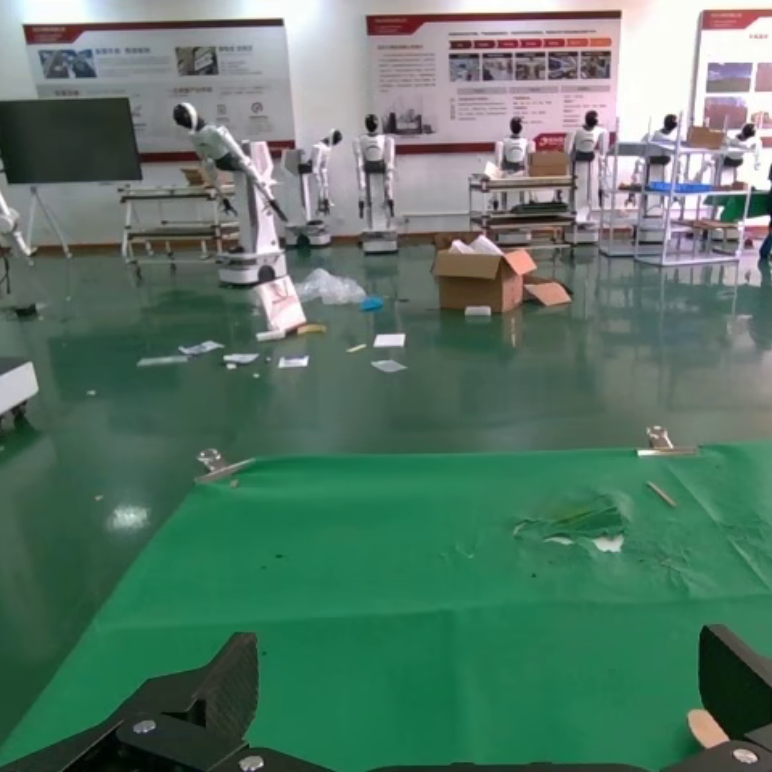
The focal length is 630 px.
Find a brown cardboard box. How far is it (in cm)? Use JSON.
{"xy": [473, 280], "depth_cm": 444.7}
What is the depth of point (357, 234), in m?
6.651
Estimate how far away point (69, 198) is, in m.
6.153
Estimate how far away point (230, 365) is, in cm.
359.8
